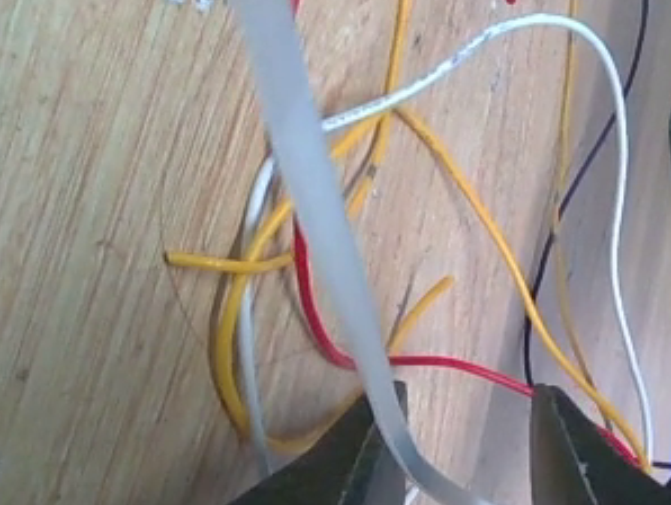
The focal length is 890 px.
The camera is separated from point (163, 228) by 4.7 in.
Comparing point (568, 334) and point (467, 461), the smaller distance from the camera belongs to point (467, 461).
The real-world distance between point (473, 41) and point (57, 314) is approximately 4.5 in.
